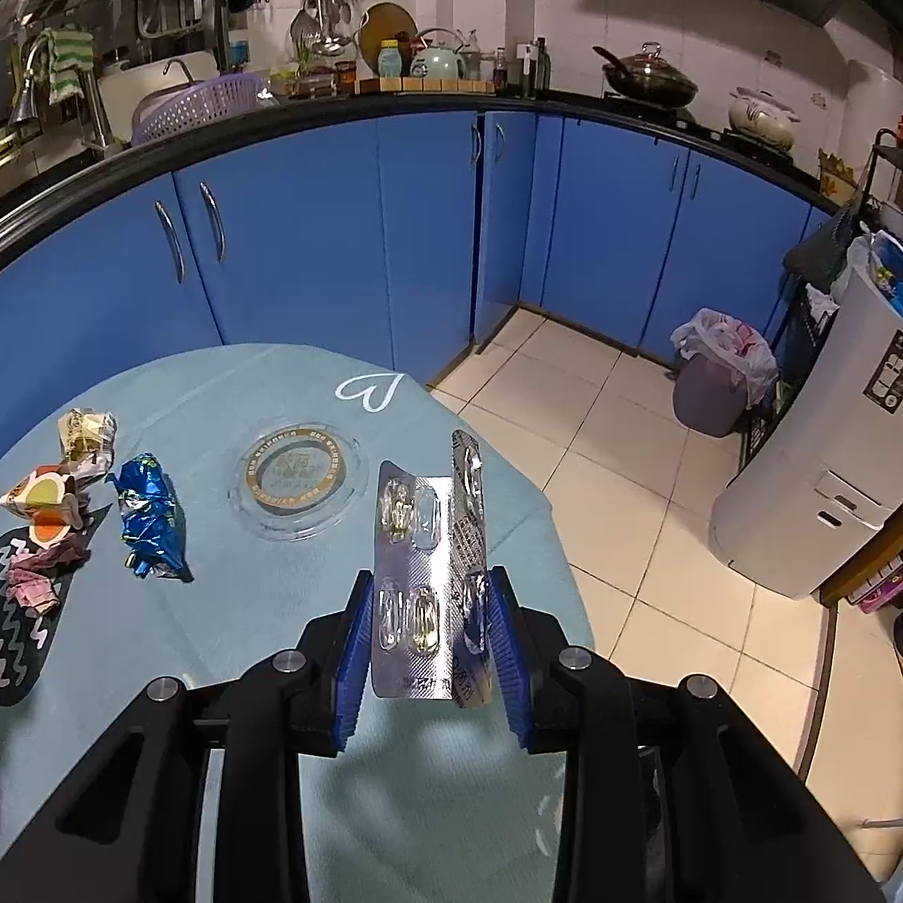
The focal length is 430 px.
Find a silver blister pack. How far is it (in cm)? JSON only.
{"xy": [429, 650], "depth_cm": 10.9}
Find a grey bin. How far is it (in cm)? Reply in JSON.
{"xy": [707, 403], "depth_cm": 102.0}
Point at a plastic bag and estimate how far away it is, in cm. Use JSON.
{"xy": [718, 337], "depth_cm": 92.0}
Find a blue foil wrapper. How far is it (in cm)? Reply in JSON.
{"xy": [147, 506], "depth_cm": 20.0}
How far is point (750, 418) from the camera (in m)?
1.018
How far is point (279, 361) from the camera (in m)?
0.316
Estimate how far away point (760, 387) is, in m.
0.889
